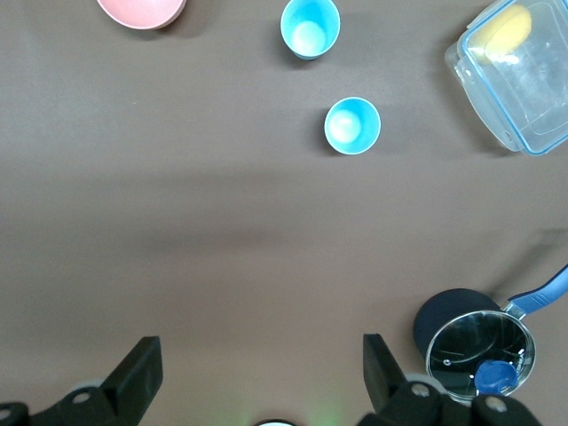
Input: Alignment to the bright sky-blue plastic cup at pixel (x=351, y=126), two components please: lateral and vertical. Answer in centimetres. A rough figure will do. Format: JSON Count right and down as positive.
Output: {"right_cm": 12, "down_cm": -15}
Input: How far should I advance the hand so its fingertips are level with the bright sky-blue plastic cup at pixel (x=351, y=126) in centimetres? A rough figure will do. Format: JSON
Output: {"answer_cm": 39}
